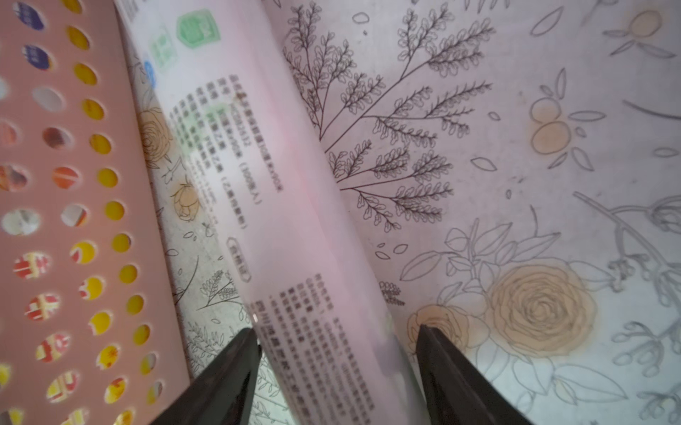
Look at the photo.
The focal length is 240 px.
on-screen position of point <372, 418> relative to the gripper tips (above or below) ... below
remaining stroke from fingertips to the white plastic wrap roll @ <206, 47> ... 2.8 cm
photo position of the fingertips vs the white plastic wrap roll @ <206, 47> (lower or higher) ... lower
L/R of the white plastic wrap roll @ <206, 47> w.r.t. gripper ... left
